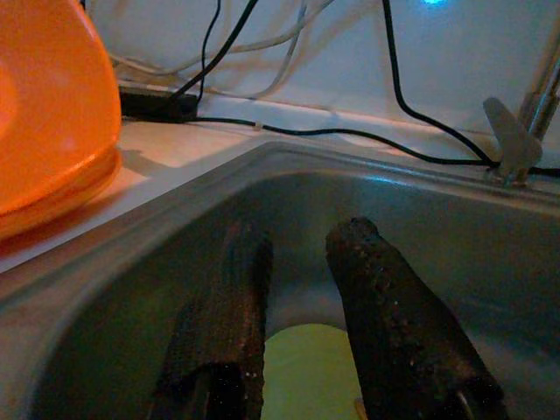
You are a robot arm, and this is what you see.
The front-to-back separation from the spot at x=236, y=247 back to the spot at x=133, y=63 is 424 millimetres.
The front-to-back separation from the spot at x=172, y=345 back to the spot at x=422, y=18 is 305 millimetres.
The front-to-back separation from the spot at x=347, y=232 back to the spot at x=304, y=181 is 262 millimetres.
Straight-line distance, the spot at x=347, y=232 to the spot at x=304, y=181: 265 millimetres.
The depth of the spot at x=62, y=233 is 203 millimetres.
